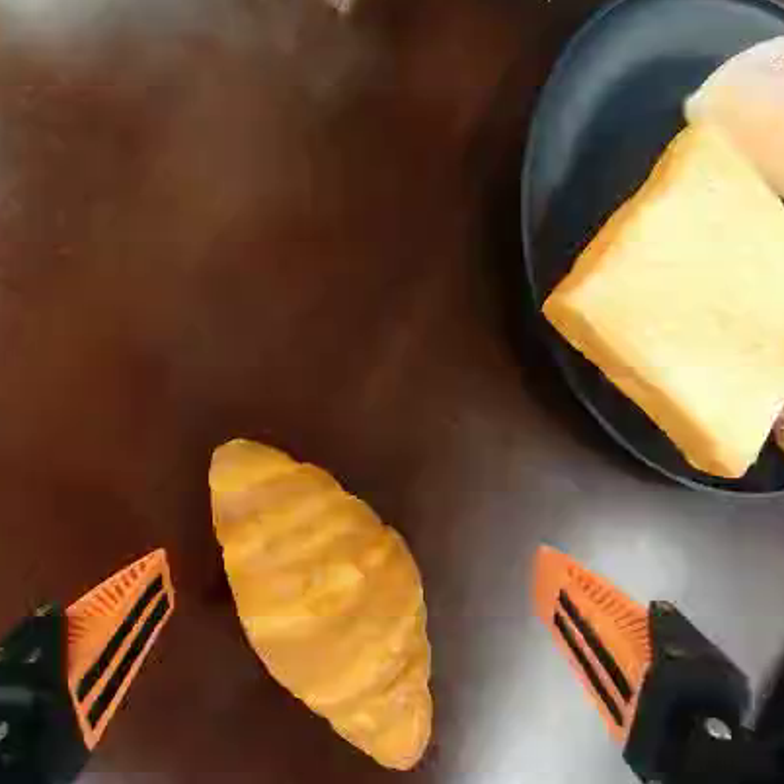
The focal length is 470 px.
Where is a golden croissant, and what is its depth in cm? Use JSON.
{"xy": [322, 576], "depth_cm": 15.8}
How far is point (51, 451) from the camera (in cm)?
17.8
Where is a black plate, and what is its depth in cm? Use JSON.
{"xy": [609, 112], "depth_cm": 21.6}
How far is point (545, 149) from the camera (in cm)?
20.5
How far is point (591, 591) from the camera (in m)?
0.144
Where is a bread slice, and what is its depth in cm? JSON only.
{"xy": [705, 301], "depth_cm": 19.0}
